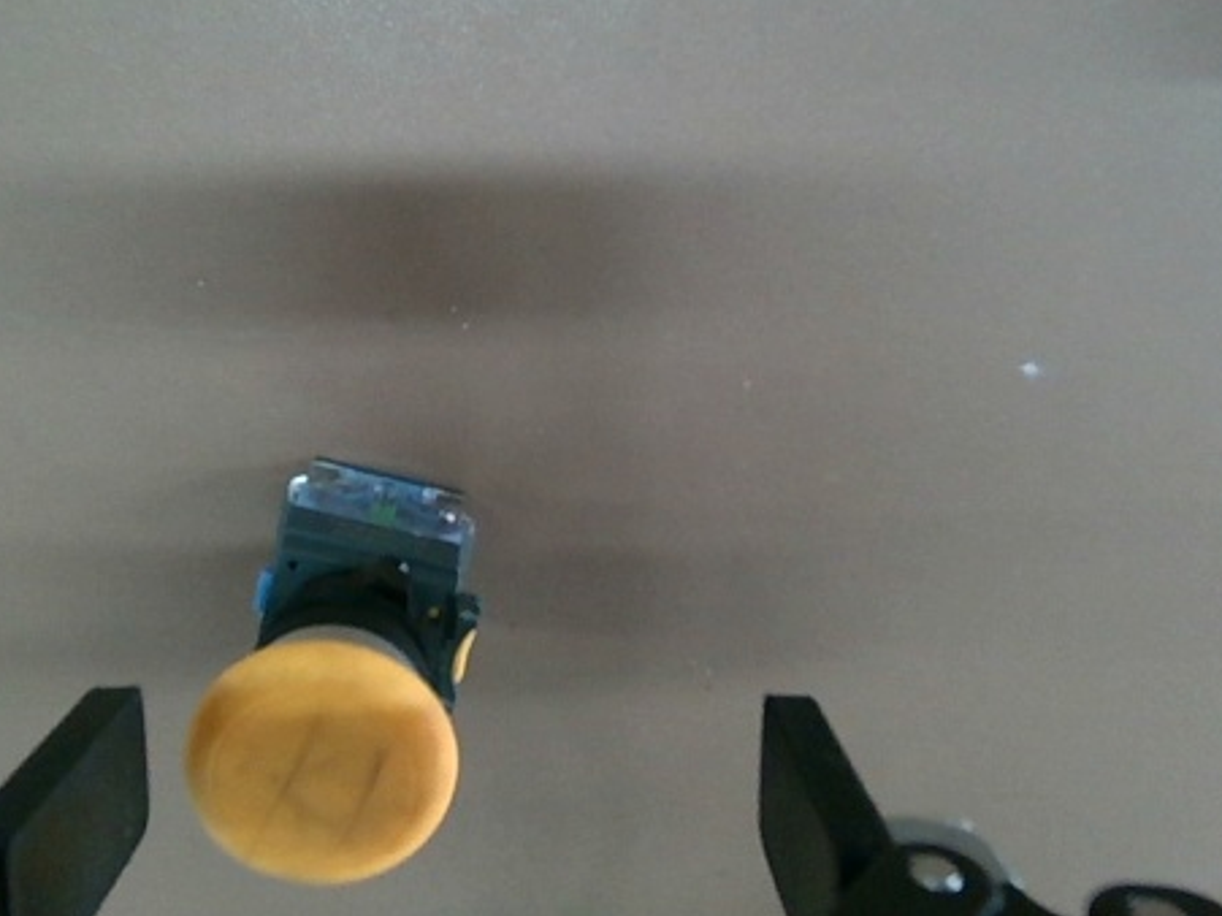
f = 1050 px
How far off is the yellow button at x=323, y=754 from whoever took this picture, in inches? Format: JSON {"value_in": 5.6}
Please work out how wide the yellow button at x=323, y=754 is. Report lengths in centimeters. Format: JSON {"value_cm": 3.7}
